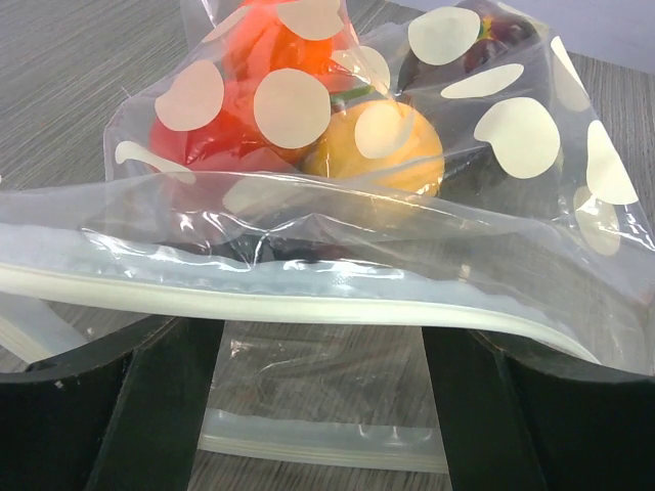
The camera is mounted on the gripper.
**What's the depth to the spot at (20, 94) (inches)?**
Looks like 10.1 inches.

**Quick check: how far is the spot at (515, 423) from the spot at (437, 388) (inches)?**
It's about 2.1 inches.

**Could you check if the spot at (437, 388) is closer to the camera than 2.1 inches? (Y/N)**
N

**Could you estimate how far the spot at (472, 442) is from the camera (inches)?**
3.8 inches or so.

**Is it the spot at (277, 419) or the spot at (150, 385) that's farther from the camera?**
I'd go with the spot at (277, 419).

